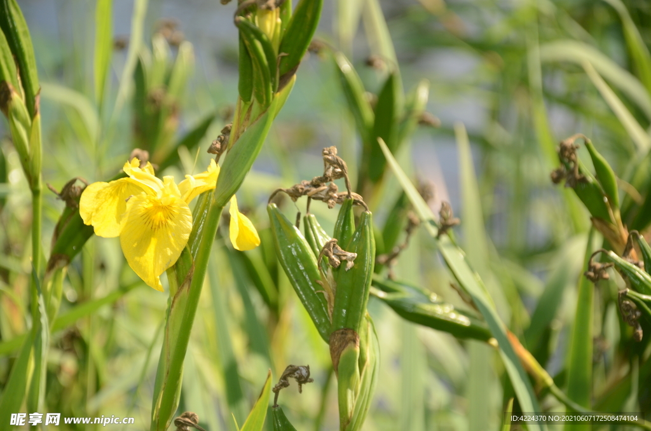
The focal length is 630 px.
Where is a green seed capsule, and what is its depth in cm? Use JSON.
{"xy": [299, 269], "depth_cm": 23.6}
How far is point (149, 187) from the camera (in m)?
0.230
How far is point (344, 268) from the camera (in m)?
0.228
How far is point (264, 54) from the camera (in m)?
0.214
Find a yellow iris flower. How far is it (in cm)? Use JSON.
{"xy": [155, 217], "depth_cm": 22.9}
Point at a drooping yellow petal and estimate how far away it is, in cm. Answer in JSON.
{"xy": [155, 232], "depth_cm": 22.6}
